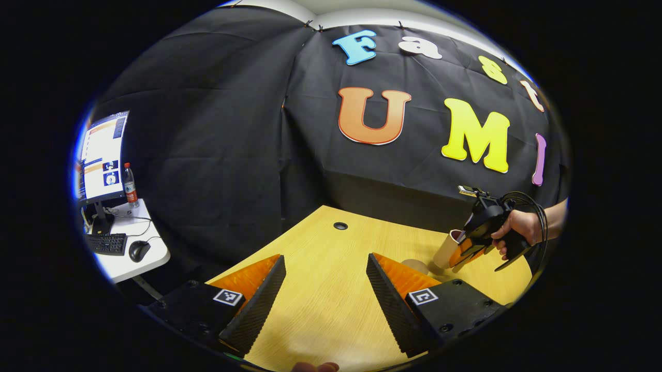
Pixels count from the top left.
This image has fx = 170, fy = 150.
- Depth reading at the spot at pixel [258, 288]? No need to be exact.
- ~79 mm
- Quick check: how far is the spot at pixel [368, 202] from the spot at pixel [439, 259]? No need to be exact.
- ~419 mm
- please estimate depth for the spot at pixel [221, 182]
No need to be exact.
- ~603 mm
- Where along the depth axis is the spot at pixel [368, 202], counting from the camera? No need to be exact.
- ~708 mm
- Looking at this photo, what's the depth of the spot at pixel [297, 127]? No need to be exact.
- ~707 mm
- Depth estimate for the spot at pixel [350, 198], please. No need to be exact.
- ~734 mm
